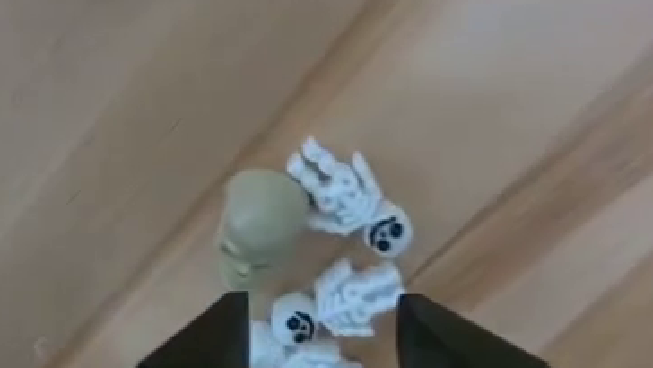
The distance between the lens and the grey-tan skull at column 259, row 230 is 124 mm.
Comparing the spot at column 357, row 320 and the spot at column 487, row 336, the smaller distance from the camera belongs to the spot at column 487, row 336.
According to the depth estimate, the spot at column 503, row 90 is 143 mm from the camera.
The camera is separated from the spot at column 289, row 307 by 145 mm.
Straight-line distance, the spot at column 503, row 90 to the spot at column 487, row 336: 73 mm.
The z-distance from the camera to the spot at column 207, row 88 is 136 mm.
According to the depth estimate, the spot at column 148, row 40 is 131 mm from the camera.
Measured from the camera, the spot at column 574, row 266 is 158 mm away.
